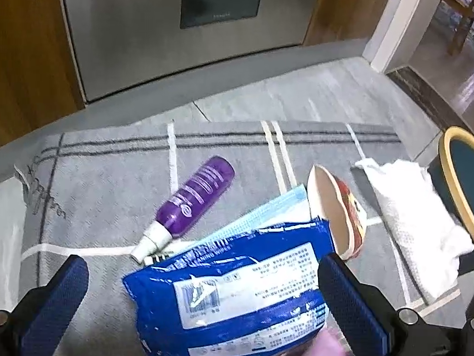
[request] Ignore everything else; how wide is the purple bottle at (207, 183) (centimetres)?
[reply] About 3.2 centimetres, judging by the image.
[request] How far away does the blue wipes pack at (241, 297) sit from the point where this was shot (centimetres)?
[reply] 19.9 centimetres, roughly.
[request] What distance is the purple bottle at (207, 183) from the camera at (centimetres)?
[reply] I'd estimate 26.8 centimetres.
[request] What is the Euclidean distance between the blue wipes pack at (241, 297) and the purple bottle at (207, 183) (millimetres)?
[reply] I'd say 111 millimetres.
